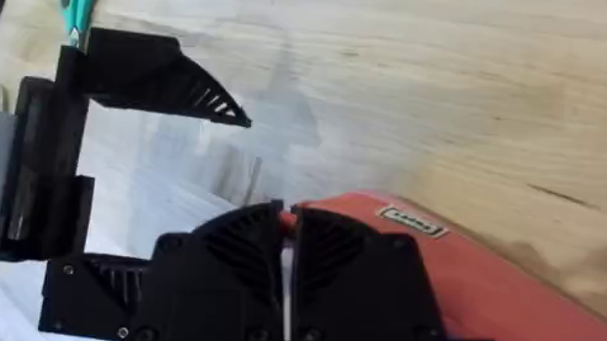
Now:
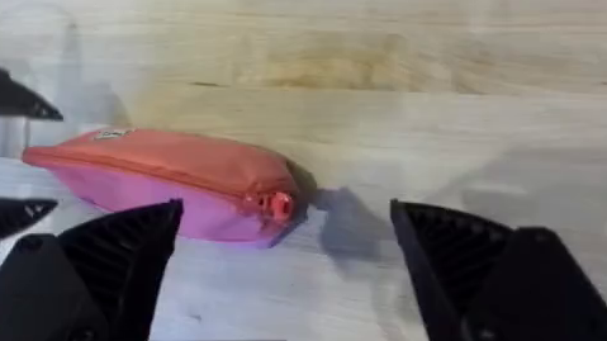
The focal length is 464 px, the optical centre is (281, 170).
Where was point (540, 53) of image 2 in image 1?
out of view
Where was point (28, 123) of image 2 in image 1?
[258, 163]
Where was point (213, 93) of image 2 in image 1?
[574, 215]
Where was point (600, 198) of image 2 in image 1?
out of view
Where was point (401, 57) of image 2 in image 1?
out of view
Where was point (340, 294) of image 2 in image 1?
out of view
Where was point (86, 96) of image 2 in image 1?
[348, 154]
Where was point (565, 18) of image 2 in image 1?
out of view
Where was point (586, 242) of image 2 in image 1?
out of view
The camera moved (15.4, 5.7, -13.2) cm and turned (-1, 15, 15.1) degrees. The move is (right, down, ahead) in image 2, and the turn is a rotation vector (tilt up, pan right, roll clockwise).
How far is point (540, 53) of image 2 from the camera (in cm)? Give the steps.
In image 1: out of view, so can't triangulate
Depth ≈ 33.3 cm
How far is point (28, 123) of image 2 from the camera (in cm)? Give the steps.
In image 1: (258, 163)
Lens distortion: small
Without the rotation = (258, 163) rotated by (1, -15, -15.1) degrees = (131, 177)
Disparity in x = 131 - 28 = 103 px
Pixels from centre = 131 - 281 = -150 px
Depth = (focal length · move right - pixels from centre · move ahead) / disparity = (464 · 15.4 - (-150) · (-13.2)) / 103 = (7145.6 - 1980) / 103 = 5165.6 / 103 = 50.2 cm
